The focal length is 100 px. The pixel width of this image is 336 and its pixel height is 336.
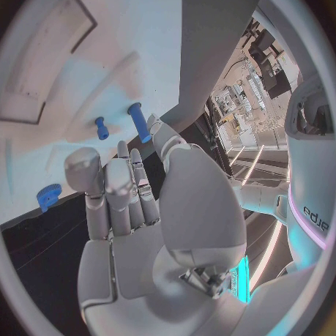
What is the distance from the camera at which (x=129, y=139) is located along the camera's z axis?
0.719ft

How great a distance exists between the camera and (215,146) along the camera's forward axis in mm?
636

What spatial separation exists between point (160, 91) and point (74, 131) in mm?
128

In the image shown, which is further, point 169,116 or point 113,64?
point 169,116

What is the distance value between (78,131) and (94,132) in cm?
2.4

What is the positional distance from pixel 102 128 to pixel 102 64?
0.185 feet

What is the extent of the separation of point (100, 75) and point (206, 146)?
0.675 metres

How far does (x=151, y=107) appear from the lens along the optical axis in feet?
0.527

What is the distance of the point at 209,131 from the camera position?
66.2 cm

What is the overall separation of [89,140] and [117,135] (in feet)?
0.178

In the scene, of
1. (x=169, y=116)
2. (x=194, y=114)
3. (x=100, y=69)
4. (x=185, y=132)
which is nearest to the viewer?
(x=100, y=69)

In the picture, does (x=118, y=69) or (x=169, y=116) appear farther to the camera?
(x=169, y=116)

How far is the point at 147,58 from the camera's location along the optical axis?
0.243 feet

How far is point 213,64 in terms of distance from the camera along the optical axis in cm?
14.4

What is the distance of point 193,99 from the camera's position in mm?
258

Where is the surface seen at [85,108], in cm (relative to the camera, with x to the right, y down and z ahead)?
(-8.0, -4.7, 7.1)

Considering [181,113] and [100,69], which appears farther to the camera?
[181,113]

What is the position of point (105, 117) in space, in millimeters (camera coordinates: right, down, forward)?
(-76, -49, 100)

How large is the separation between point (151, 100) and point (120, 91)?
62 mm

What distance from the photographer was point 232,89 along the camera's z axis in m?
2.469

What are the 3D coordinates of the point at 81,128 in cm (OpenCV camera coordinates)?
(-10.0, -3.7, 8.5)

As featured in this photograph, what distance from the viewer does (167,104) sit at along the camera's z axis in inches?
7.49

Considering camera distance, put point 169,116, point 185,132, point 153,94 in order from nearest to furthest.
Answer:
point 153,94, point 169,116, point 185,132
